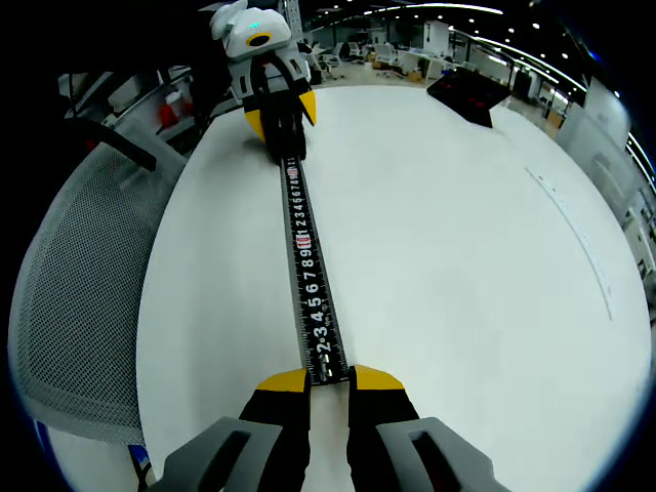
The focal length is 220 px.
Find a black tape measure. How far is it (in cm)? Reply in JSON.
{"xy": [326, 366], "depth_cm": 11.3}
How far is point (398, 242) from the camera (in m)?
0.170
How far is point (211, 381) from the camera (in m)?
0.122
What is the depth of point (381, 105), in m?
0.334
